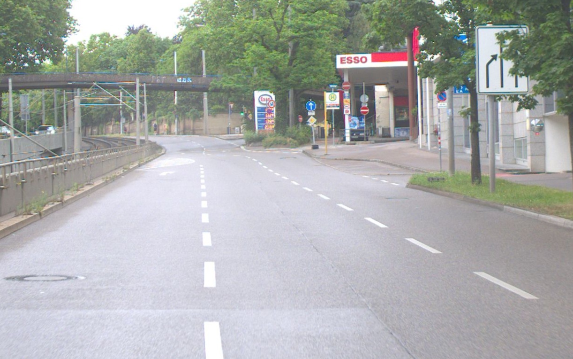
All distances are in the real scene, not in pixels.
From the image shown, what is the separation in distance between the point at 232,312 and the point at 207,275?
357 cm

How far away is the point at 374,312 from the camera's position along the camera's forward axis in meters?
14.0

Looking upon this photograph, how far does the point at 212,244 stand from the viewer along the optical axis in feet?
74.5

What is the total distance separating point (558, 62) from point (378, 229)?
6995mm

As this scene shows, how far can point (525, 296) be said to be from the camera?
50.4ft

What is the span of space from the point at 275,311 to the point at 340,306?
674 mm

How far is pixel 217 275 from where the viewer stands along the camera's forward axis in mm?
17633

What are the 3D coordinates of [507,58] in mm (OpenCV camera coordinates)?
(5206, -2813, 37935)

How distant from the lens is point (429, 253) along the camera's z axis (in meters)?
21.3

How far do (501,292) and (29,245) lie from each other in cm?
872

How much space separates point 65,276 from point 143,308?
328 cm

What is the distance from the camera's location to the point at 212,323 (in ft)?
43.0

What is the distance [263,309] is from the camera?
14.2 metres

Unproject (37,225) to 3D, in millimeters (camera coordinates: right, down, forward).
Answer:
(-4128, 757, 26610)

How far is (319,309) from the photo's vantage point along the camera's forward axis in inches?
562

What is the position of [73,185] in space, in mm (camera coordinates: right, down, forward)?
(-5223, 155, 39330)

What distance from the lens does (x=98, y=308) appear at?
14.2m
